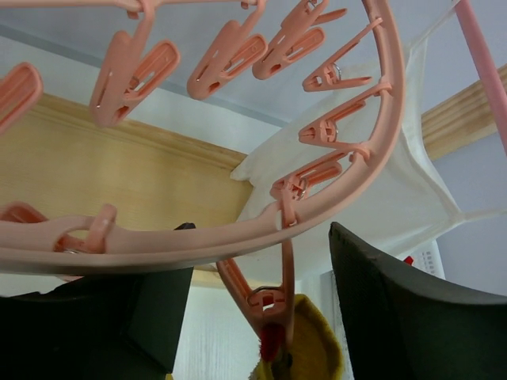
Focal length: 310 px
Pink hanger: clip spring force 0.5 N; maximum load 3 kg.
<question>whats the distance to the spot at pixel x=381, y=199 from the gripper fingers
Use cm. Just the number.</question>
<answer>19.3</answer>
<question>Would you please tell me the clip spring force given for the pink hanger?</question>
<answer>0.5 N</answer>
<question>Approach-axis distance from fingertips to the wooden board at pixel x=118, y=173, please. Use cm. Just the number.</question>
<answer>25.3</answer>
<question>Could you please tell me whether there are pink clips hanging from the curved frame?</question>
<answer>Yes, several pink clips hang from the curved frame.</answer>
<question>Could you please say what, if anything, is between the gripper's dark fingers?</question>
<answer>A pink clip with a yellowish, fabric-like item at its lower end is between the fingers.</answer>
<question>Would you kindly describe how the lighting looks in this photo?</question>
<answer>The lighting is fairly soft and dim, with the gripper's fingers looking quite dark.</answer>
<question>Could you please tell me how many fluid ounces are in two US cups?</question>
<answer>16 US fluid ounces</answer>
